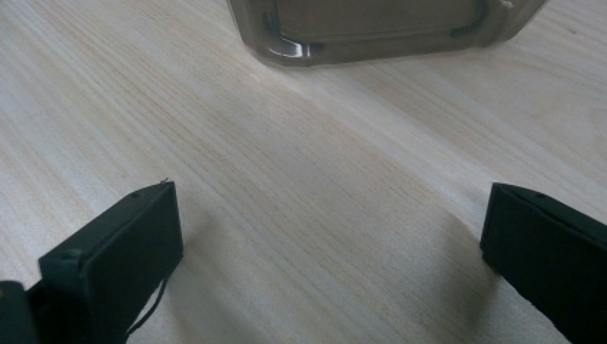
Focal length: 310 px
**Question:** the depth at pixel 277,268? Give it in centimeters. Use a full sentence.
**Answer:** From where the picture was taken, pixel 277,268 is about 9.6 centimeters away.

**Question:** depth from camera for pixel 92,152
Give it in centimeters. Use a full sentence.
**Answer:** The estimated depth of pixel 92,152 from the camera is 11.4 centimeters.

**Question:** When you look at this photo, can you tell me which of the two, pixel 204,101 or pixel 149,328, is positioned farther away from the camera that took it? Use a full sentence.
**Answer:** Between pixel 149,328 and pixel 204,101, the one that lies farther from the camera is pixel 204,101.

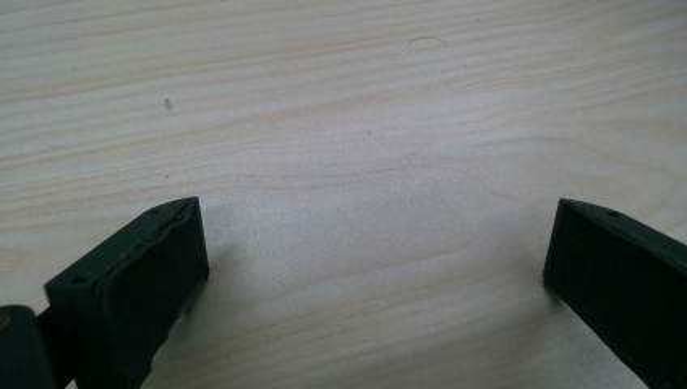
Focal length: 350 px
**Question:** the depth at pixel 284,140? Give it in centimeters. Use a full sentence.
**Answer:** From where the picture was taken, pixel 284,140 is about 11.5 centimeters away.

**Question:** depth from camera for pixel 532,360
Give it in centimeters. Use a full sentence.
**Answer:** The estimated depth of pixel 532,360 from the camera is 8.6 centimeters.

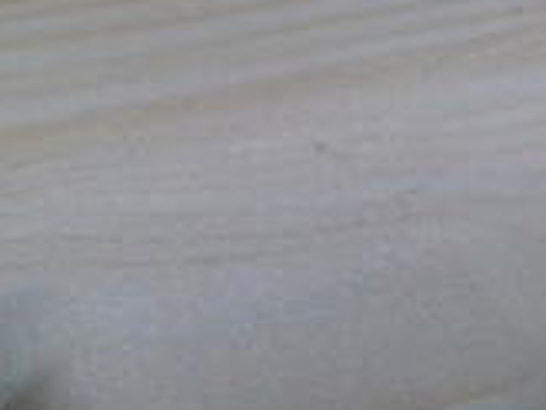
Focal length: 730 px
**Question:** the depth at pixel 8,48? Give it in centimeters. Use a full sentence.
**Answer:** From where the picture was taken, pixel 8,48 is about 12.9 centimeters away.

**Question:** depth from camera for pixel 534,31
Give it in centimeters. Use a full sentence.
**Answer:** The estimated depth of pixel 534,31 from the camera is 13.0 centimeters.

